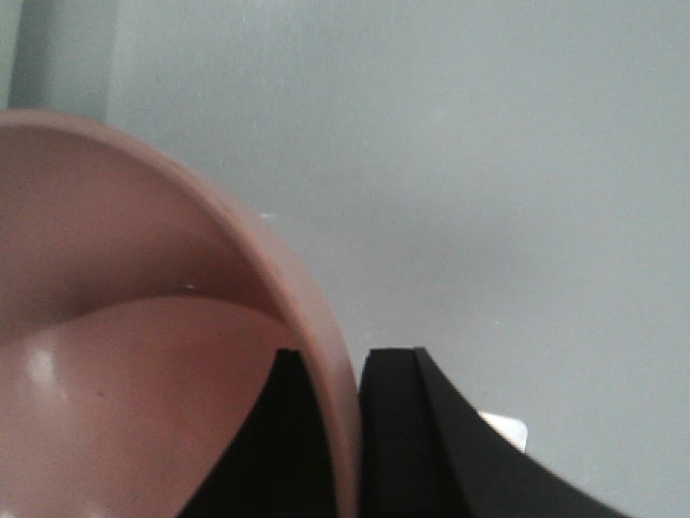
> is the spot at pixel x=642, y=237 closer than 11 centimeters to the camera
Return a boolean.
false
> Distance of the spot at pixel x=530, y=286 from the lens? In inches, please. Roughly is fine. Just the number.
8
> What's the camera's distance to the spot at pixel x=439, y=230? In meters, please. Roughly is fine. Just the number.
0.21
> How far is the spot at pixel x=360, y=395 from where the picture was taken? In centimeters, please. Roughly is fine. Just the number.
10
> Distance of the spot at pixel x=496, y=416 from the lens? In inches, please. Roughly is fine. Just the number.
8
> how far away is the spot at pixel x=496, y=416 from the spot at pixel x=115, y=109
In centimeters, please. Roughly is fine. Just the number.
19
